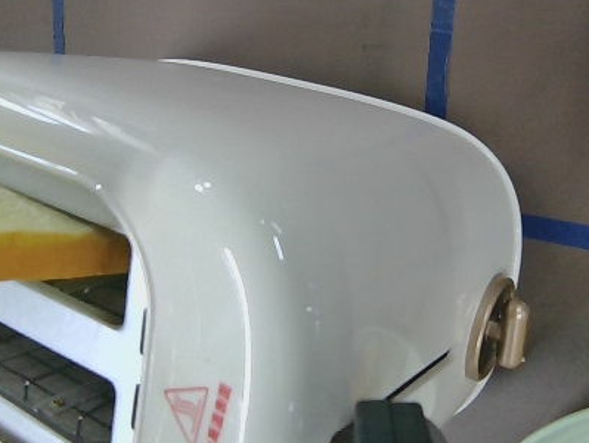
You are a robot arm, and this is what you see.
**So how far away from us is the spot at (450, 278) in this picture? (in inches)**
About 8.2 inches

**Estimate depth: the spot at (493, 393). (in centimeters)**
About 30.1 centimeters

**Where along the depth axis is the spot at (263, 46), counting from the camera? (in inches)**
About 13.1 inches

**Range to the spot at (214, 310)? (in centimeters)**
About 15.7 centimeters

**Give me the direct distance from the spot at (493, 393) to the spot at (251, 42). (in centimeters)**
About 20.0 centimeters

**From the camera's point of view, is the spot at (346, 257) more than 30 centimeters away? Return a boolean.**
False

